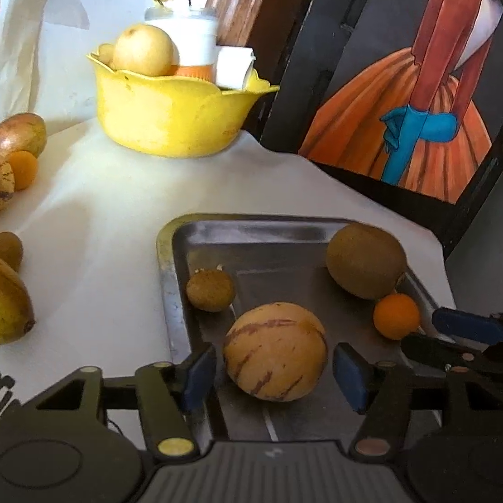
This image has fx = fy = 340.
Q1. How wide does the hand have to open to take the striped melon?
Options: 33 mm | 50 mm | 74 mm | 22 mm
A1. 50 mm

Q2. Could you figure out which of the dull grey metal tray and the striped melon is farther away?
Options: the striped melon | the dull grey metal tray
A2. the dull grey metal tray

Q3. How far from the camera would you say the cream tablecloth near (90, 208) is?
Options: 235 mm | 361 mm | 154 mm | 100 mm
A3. 235 mm

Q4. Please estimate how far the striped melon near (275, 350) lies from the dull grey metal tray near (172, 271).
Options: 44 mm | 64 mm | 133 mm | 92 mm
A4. 92 mm

